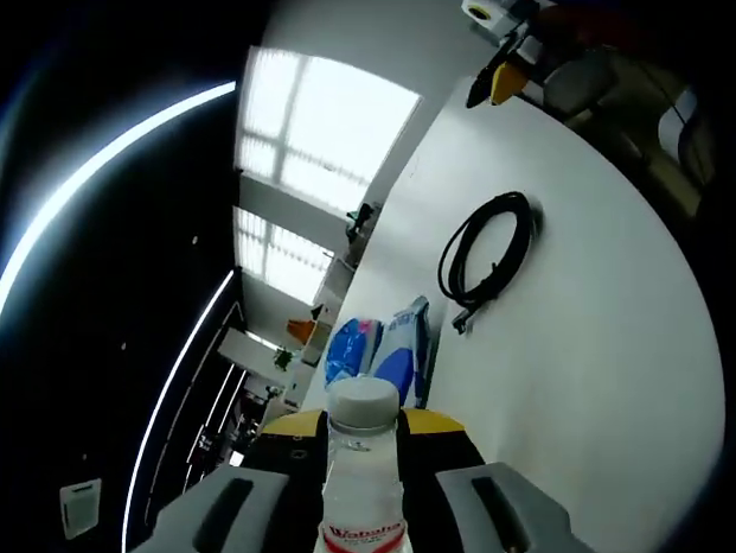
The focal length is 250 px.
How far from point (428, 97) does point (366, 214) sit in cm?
129.3

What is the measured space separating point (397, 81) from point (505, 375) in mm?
2262

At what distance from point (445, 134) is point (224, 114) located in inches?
103.48

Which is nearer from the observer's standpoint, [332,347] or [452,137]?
[332,347]

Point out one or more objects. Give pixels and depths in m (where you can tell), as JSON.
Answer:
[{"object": "blue packets", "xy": [347, 349], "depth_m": 0.435}, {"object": "capped plastic bottle", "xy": [363, 466]}, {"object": "white bench", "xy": [609, 348]}]

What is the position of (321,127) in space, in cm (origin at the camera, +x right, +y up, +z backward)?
(-44.5, 145.9, -211.0)

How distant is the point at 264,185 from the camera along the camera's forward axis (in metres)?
2.798

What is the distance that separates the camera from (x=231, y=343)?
4315mm

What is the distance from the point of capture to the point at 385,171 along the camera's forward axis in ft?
7.599

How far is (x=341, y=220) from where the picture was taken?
9.565ft

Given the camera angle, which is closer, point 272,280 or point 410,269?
point 410,269

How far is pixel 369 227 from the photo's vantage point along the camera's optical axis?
99.04 inches

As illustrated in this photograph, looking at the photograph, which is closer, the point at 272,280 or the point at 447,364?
the point at 447,364

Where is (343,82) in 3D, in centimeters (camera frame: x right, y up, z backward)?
(-21.6, 172.5, -172.3)

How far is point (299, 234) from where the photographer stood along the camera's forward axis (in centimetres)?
328.7

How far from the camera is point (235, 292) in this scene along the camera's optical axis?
4.550m

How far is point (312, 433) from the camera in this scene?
79mm

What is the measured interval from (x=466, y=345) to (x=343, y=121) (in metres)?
2.388
